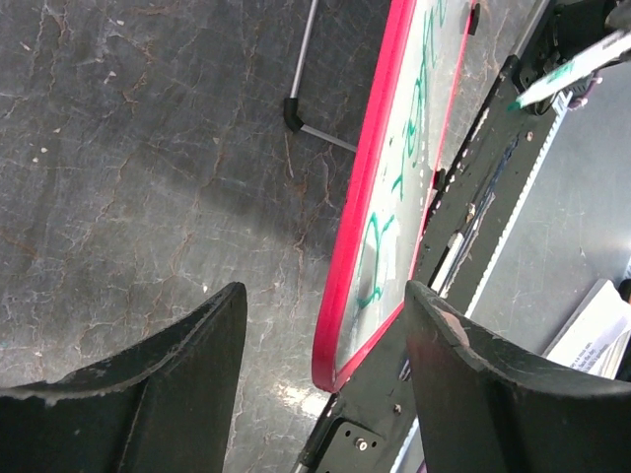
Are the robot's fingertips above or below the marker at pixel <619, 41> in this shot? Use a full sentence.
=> The robot's fingertips appear below the marker at pixel <619, 41> in the shot.
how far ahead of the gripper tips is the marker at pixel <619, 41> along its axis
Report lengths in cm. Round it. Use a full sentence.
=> The axial distance from the jaws to the marker at pixel <619, 41> is 10cm.
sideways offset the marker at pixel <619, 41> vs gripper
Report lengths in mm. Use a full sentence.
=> To be in line with the marker at pixel <619, 41>, the fingertips should slide 130mm right.
